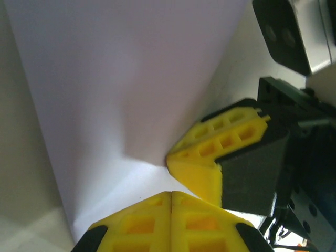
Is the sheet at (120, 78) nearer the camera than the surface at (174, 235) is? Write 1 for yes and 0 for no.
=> 0
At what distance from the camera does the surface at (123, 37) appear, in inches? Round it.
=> 4 in.
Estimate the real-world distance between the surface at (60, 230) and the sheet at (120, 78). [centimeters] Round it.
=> 8 cm.
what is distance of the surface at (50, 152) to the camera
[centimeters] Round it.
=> 9 cm.
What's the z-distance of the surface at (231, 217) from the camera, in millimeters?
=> 68 mm.
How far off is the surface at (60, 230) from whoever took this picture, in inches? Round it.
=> 4 in.
